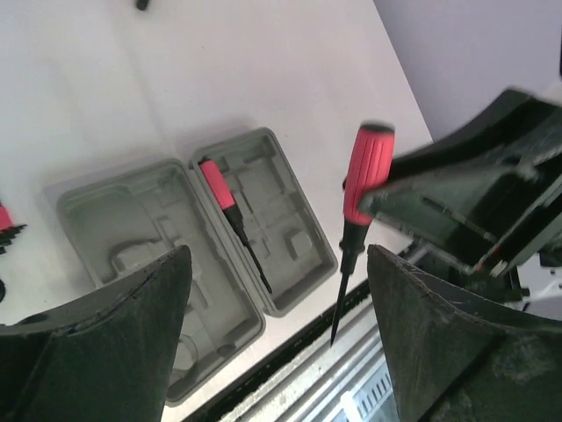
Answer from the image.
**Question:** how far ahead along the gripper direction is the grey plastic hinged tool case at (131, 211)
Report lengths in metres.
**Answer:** 0.13

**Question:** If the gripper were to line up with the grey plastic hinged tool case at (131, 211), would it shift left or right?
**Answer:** left

